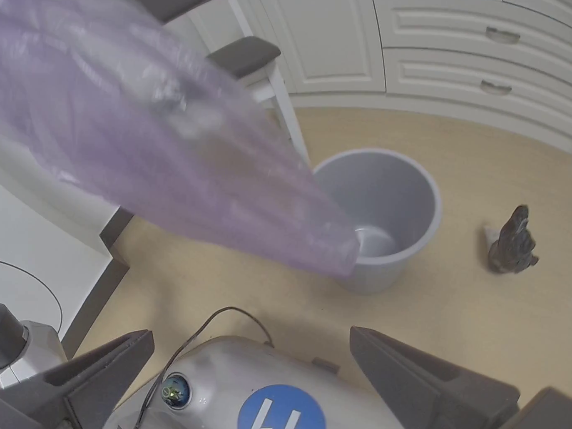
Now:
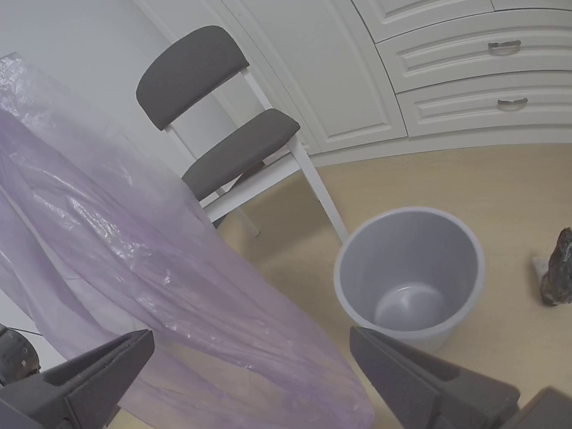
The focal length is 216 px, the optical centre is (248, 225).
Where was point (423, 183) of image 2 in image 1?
[391, 138]
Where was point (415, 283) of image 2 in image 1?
[369, 226]
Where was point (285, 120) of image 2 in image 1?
[266, 45]
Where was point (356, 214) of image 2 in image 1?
[322, 152]
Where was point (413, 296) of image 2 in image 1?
[366, 237]
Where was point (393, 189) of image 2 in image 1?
[362, 138]
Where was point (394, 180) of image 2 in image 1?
[364, 131]
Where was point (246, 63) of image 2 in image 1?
out of view
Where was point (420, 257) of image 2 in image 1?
[379, 200]
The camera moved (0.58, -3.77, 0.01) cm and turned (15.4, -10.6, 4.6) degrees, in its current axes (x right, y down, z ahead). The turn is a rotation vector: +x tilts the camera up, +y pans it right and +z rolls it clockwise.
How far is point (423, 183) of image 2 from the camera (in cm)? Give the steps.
In image 1: (391, 138)
Lens distortion: too large to triangulate
Estimated depth: about 60.4 cm
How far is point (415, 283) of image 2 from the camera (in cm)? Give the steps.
In image 1: (369, 226)
Lens distortion: too large to triangulate
Estimated depth: about 41.4 cm
